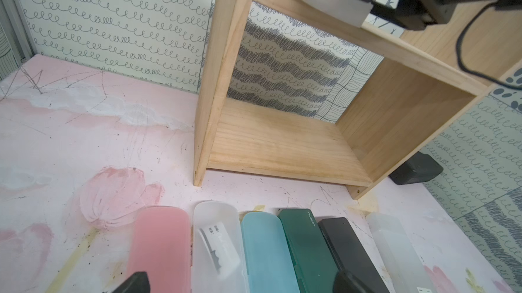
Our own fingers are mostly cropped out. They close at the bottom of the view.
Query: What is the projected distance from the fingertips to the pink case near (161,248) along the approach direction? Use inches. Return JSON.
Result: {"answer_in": 5.0}
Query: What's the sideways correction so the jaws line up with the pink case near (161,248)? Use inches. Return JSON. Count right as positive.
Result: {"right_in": -4.2}
